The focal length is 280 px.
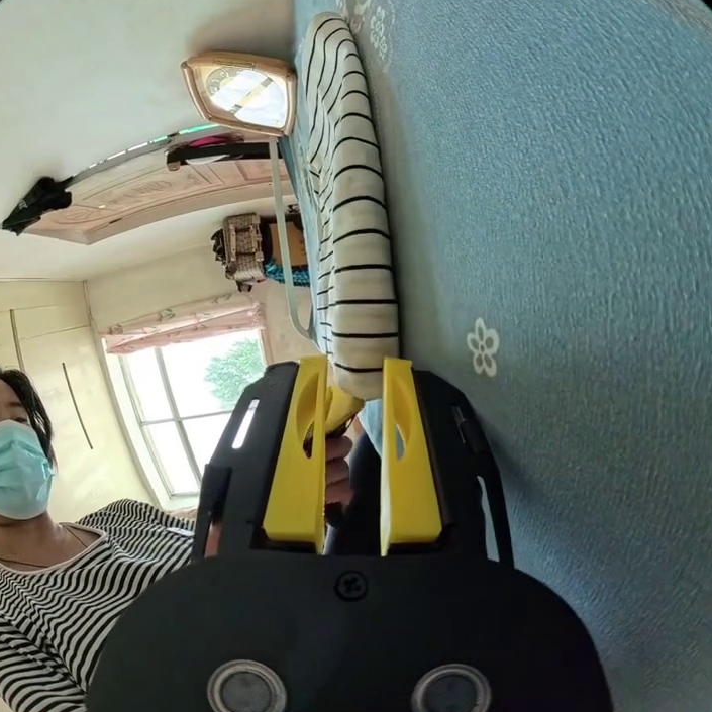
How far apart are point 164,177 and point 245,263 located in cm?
128.8

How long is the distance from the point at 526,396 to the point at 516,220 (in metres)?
0.071

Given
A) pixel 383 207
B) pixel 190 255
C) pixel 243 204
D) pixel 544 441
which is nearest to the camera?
pixel 544 441

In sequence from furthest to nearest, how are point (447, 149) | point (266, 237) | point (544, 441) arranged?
point (266, 237) > point (447, 149) > point (544, 441)

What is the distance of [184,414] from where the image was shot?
4013mm

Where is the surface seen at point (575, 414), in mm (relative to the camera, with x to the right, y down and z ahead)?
(75, 19, 78)

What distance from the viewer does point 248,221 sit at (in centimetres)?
263.7

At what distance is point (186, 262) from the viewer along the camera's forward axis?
342.1 cm

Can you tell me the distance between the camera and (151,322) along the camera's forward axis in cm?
337.1

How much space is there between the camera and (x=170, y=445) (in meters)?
4.127

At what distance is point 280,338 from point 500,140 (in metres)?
4.069

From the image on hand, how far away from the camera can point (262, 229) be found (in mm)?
2826

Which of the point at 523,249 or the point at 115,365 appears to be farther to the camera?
the point at 115,365

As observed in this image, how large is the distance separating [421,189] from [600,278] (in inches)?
5.54

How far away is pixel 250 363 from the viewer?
404.0 cm

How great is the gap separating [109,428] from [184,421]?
127.2cm

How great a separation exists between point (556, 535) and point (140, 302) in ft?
15.193

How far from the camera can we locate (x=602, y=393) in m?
0.066

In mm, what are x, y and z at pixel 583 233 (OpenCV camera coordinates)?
(69, -38, 65)

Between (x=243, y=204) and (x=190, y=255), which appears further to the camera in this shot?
(x=190, y=255)

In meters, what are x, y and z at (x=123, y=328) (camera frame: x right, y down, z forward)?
(-3.363, -0.439, 3.274)

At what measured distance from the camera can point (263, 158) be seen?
139.6 centimetres
